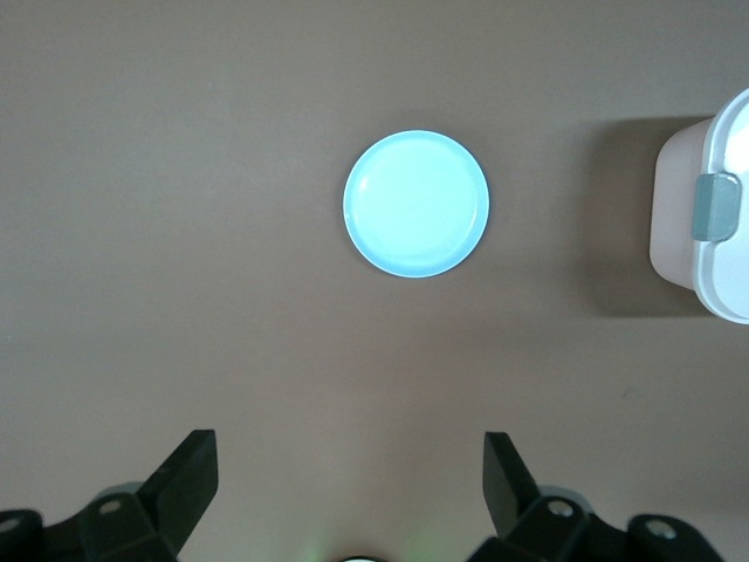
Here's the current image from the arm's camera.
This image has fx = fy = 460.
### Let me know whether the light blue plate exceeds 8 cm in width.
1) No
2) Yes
2

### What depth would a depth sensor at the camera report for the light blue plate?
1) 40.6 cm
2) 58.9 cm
2

